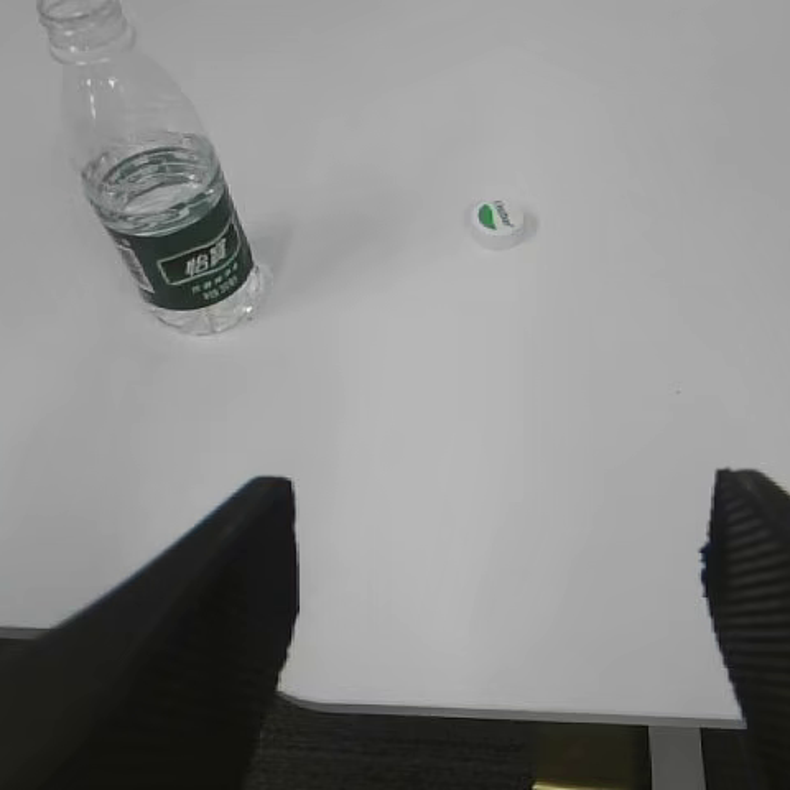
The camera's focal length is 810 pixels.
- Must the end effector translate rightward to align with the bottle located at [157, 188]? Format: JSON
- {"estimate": false}
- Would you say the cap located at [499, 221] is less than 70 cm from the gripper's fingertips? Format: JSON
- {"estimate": true}
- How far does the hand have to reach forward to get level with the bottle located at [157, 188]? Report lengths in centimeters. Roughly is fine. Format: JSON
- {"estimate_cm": 26}
